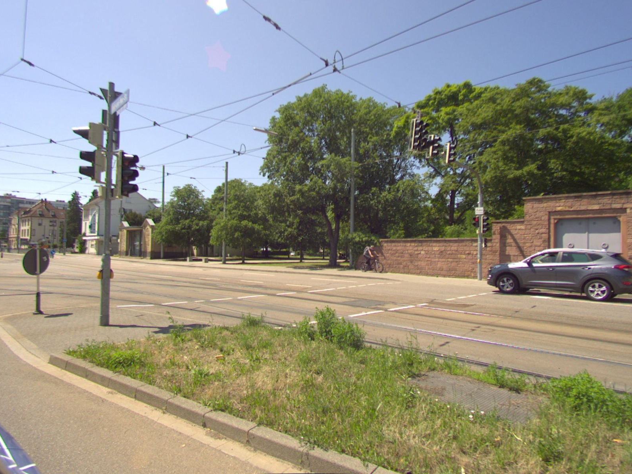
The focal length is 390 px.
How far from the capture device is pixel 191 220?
4740cm

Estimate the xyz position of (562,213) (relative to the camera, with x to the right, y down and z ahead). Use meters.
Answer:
(11.08, -1.05, 17.95)

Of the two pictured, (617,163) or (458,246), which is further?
(617,163)

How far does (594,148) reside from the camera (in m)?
20.8

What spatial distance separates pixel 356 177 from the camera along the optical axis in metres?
26.1

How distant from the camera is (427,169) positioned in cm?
3752

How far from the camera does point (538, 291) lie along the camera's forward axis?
13596 mm

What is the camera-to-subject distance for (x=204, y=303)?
11755 millimetres

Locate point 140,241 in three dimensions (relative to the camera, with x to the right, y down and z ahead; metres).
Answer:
(-24.88, 0.63, 55.34)

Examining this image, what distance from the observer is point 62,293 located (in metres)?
13.9

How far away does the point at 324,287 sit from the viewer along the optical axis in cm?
1732

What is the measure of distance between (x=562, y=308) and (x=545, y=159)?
1404cm

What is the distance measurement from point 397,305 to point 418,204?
14228 mm

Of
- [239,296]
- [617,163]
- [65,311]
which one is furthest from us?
[617,163]

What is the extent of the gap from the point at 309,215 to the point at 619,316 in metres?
23.4

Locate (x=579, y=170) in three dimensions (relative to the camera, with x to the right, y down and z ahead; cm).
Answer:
(1714, -419, 2600)

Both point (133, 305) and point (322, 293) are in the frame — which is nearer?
point (133, 305)

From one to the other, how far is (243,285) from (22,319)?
10517mm

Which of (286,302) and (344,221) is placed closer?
(286,302)

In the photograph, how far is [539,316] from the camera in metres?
9.70

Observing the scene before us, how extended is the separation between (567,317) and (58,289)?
17241 mm

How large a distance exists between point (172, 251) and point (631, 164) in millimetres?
49516

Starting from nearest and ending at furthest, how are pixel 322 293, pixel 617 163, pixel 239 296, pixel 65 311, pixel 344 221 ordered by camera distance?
pixel 65 311 < pixel 239 296 < pixel 322 293 < pixel 617 163 < pixel 344 221
